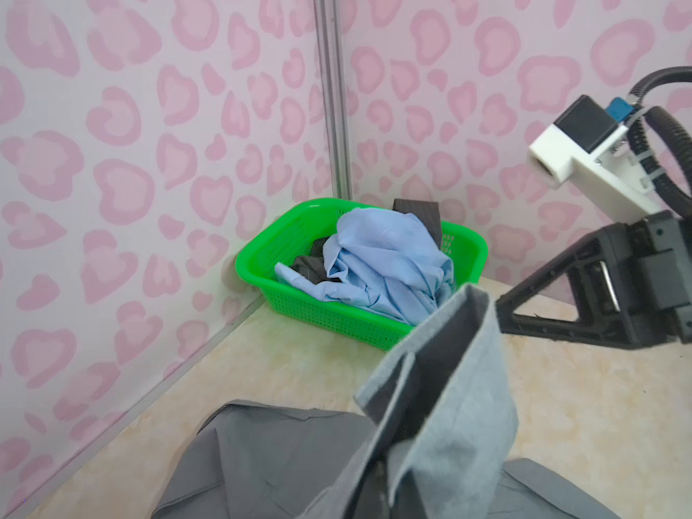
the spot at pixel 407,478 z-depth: 7.9cm
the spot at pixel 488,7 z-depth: 51.5cm
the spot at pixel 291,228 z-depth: 68.2cm
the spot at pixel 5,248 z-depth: 38.8cm
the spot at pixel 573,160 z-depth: 21.4cm
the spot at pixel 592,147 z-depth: 20.9cm
